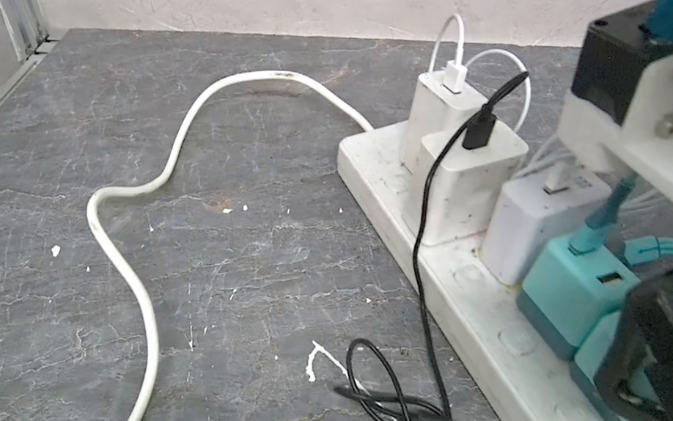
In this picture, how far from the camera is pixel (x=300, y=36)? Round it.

Approx. 0.56 meters

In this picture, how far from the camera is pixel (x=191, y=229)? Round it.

Approx. 0.36 meters

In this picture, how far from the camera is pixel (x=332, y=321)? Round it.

Approx. 0.31 meters

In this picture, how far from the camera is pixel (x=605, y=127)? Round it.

Approx. 0.19 meters

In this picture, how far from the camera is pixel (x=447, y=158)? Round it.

Approx. 0.29 meters

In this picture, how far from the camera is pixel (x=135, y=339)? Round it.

Approx. 0.29 meters

